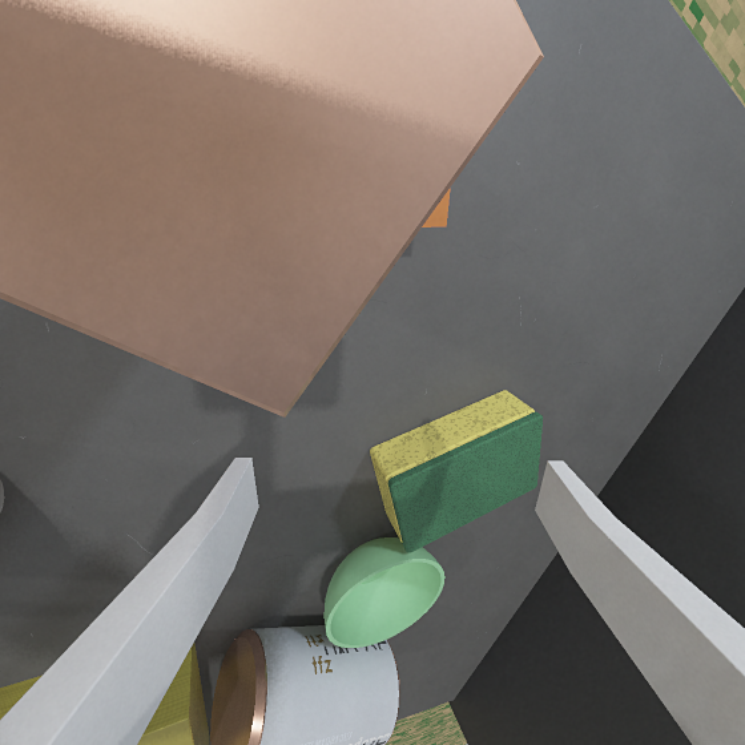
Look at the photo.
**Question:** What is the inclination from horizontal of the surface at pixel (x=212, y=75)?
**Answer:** 0 deg

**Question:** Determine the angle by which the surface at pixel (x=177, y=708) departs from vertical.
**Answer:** 0 deg

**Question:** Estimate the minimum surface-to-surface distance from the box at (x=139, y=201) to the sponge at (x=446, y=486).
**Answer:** 5 inches

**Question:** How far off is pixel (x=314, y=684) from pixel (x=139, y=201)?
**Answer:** 11 inches

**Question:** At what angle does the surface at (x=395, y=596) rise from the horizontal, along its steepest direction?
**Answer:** 59 deg

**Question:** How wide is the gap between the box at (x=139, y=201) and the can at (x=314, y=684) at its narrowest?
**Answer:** 9 inches

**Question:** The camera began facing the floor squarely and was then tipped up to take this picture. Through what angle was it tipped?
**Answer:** 35 deg

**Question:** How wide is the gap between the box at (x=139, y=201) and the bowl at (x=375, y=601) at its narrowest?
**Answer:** 8 inches

